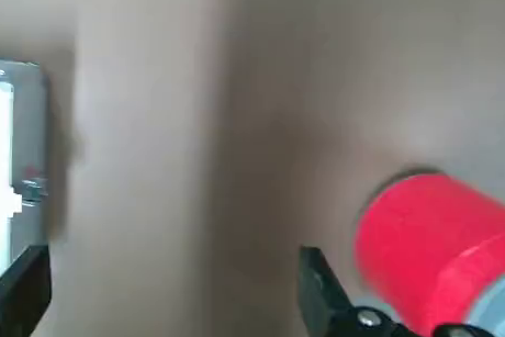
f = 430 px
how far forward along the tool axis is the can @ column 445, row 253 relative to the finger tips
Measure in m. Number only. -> 0.243
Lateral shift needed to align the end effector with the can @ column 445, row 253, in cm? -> 24.1 to the right
